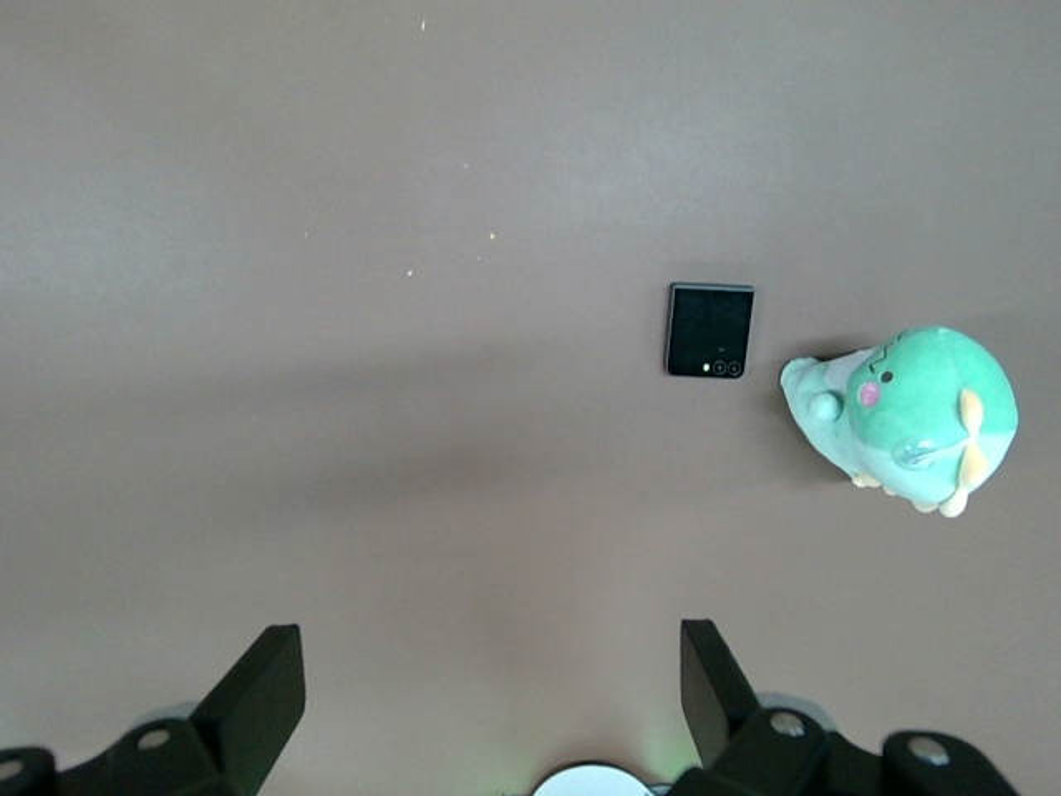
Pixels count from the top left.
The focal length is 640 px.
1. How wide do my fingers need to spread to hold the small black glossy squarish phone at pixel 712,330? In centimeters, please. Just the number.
7.2
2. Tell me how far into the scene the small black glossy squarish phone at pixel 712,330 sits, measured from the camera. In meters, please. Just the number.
0.572
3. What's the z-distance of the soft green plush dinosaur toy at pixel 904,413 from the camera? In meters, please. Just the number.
0.428
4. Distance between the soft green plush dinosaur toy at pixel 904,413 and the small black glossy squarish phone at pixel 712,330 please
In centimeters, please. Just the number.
18.4
